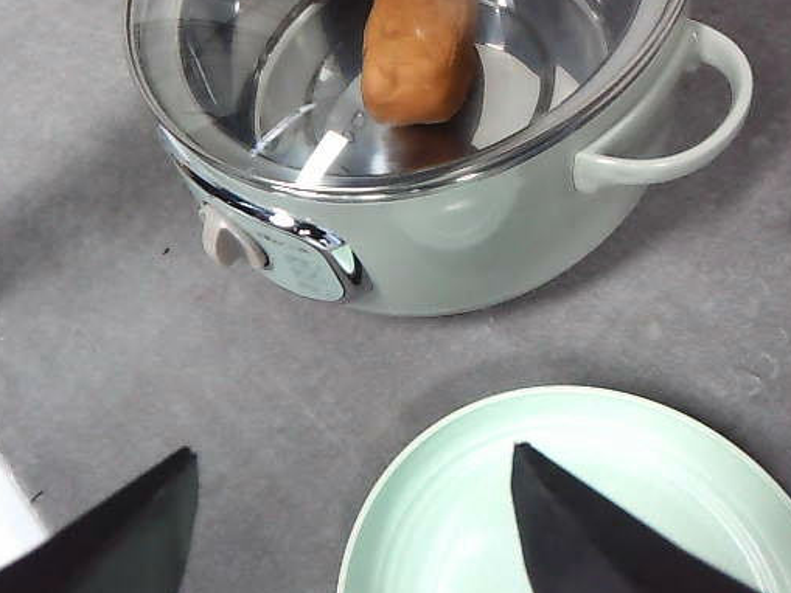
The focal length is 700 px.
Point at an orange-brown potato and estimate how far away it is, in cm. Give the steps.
Location: (420, 55)
Edges: (364, 44), (473, 44)
Span in the image = 473 - 364 = 109 px
Physical span ≈ 5.3 cm
Distance from the camera = focal length × physical span / span in the image = 700 × 5.3 / 109 = 34.0 cm
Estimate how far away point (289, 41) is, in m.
0.414
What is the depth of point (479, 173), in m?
0.252
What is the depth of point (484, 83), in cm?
38.9
